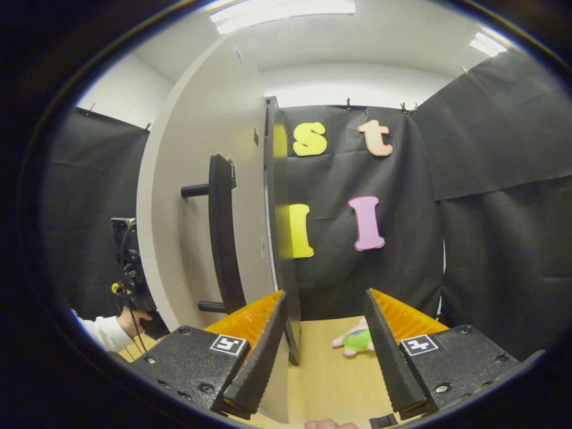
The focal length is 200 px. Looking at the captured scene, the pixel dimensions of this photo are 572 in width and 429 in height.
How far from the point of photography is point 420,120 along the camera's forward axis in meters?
0.68

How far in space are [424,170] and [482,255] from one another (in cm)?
53.7

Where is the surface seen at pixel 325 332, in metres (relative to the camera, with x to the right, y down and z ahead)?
(0.130, 0.535, 0.612)

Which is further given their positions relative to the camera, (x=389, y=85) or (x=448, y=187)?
(x=389, y=85)

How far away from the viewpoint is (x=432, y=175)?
68.9cm

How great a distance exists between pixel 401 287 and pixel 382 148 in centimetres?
78.5

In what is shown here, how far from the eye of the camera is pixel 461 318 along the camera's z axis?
0.47 m

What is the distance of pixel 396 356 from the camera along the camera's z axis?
0.05m

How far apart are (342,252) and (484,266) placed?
65.4 centimetres

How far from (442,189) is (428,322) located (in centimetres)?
87.2

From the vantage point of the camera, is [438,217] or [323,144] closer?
[438,217]

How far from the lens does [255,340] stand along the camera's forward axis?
0.08 metres

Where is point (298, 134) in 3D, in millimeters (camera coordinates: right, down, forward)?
(49, -466, 909)

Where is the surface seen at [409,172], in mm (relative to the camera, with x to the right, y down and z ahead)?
(575, -236, 745)

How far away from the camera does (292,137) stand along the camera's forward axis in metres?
0.91

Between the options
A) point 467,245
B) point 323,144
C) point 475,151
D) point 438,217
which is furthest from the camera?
point 323,144

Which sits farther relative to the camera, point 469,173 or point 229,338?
point 469,173

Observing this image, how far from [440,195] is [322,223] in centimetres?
58.9

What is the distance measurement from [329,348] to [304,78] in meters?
1.61

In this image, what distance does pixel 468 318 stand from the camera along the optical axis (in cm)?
42.5

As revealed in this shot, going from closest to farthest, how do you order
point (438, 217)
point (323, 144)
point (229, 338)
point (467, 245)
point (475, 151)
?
1. point (229, 338)
2. point (475, 151)
3. point (467, 245)
4. point (438, 217)
5. point (323, 144)

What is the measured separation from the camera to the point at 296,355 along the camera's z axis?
45.0 centimetres

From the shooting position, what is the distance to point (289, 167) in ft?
2.96
